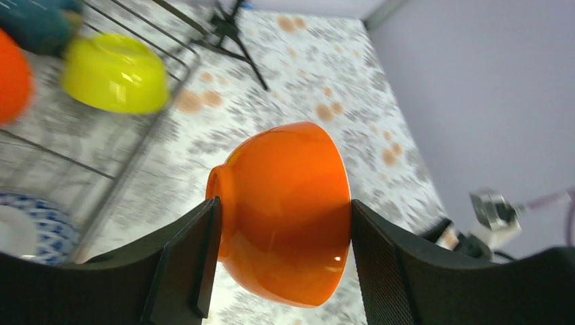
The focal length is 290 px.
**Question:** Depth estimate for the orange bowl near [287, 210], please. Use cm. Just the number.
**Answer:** 13.0

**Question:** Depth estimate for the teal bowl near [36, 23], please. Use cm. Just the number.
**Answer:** 27.5

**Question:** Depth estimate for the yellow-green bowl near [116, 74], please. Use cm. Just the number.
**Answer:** 29.8

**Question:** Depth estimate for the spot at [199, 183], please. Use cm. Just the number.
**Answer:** 41.4

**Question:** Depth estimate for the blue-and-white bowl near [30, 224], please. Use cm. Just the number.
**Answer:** 25.3

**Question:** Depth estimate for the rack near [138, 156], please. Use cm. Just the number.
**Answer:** 38.3

